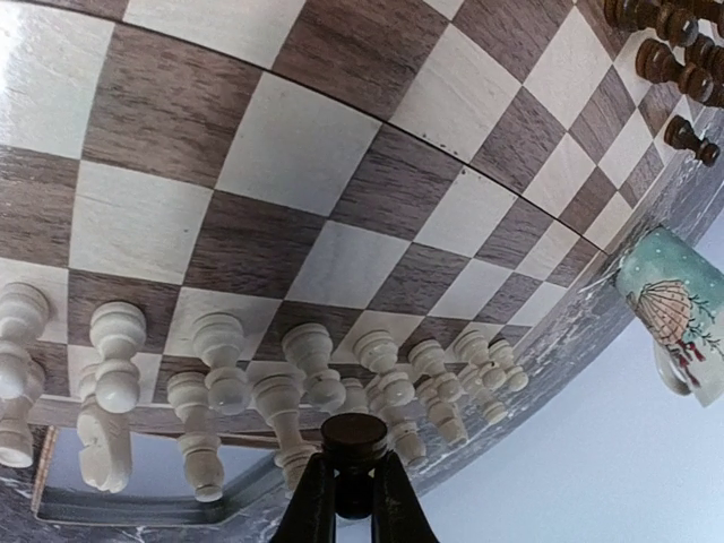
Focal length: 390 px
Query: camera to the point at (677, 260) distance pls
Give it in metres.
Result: Roughly 0.231 metres.
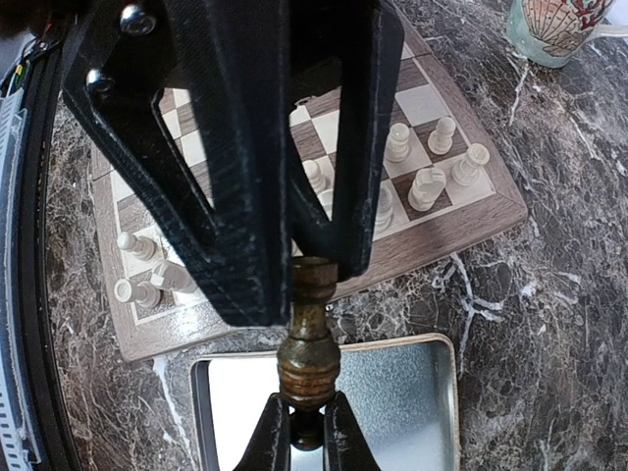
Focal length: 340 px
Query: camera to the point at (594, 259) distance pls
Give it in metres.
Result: Roughly 0.195 metres.
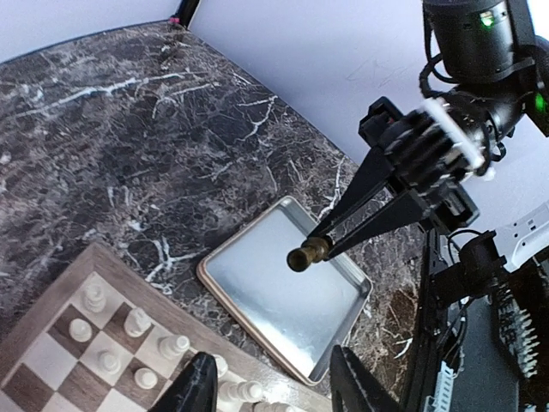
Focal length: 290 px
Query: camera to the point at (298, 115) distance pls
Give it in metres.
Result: Roughly 0.540 metres.
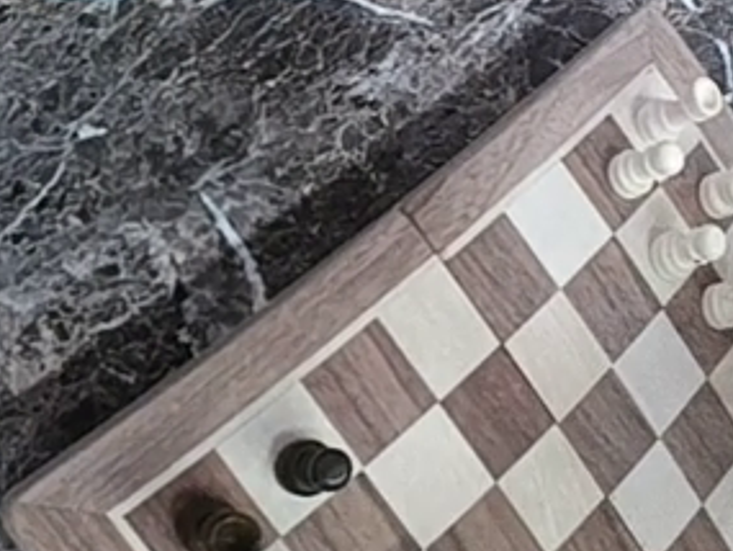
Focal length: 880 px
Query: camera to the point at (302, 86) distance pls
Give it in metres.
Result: Roughly 0.288 metres.
